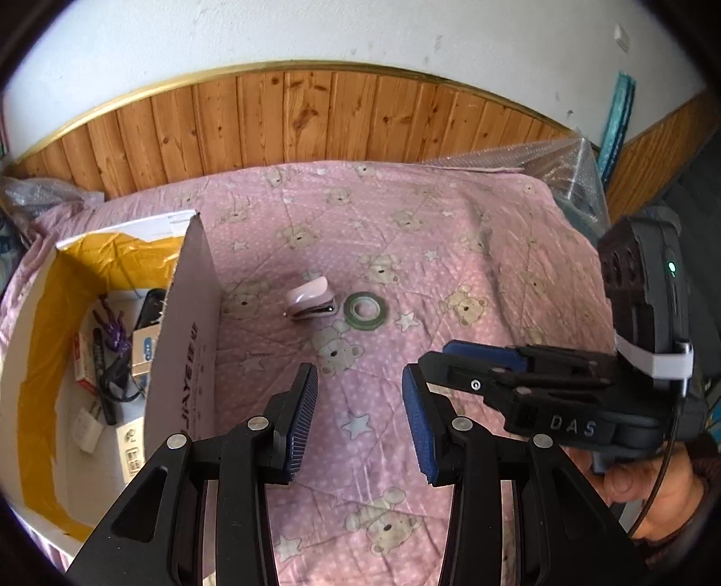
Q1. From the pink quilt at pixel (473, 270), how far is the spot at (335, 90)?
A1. 423mm

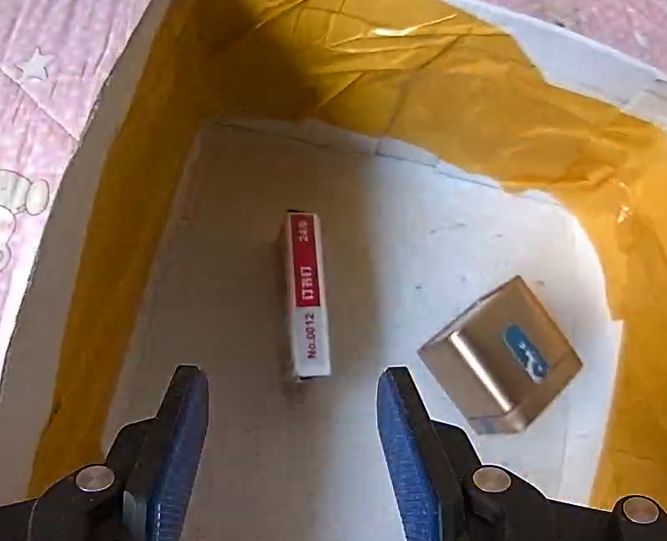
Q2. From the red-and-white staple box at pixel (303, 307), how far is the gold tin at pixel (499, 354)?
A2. 81mm

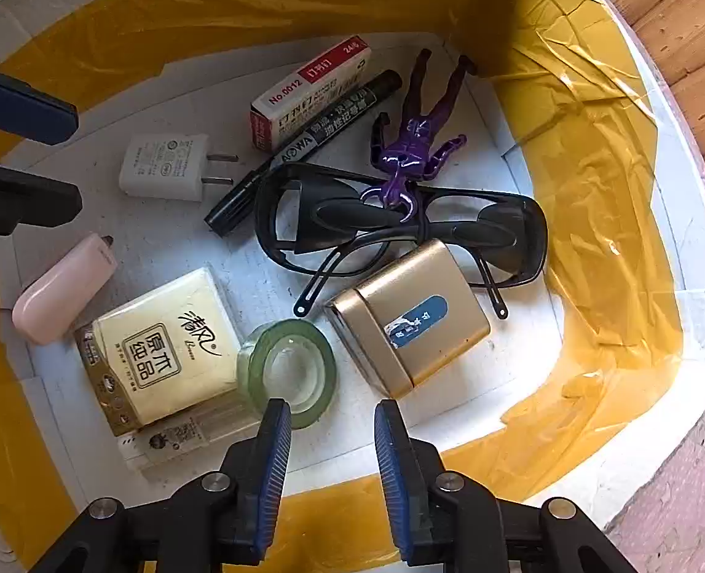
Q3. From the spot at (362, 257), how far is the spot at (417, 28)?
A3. 157mm

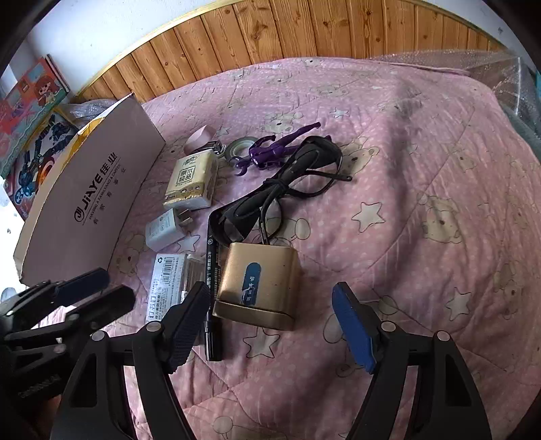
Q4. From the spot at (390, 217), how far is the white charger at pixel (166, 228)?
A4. 209mm

